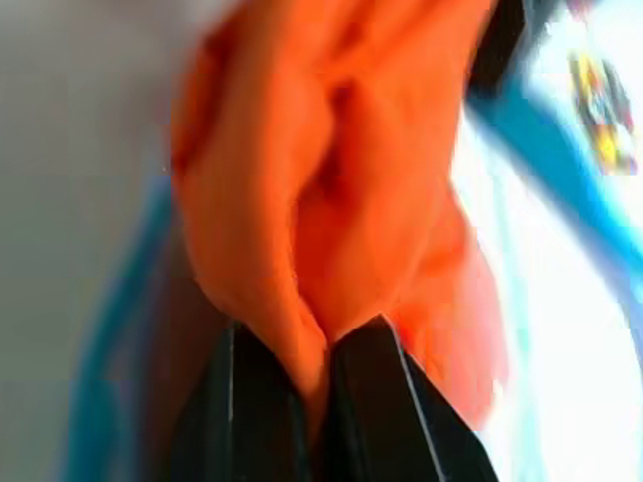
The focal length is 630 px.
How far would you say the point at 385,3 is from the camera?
0.286 feet

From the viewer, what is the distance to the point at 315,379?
0.07 metres

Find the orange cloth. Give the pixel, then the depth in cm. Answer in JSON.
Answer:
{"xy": [321, 189], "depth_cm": 7.6}

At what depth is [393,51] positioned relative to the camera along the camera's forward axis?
0.278 ft

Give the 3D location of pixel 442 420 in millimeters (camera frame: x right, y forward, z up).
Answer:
(13, 67, -19)

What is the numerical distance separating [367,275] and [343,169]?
0.043 feet

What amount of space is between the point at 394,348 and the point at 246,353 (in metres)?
0.02

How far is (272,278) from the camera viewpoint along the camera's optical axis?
0.07 metres

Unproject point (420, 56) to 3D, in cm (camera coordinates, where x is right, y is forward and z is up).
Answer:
(1.3, 8.7, 2.5)

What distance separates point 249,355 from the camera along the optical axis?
0.07 metres

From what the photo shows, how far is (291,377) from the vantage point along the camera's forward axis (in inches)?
2.63

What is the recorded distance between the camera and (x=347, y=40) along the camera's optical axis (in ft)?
0.27

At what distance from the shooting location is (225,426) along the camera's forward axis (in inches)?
2.40
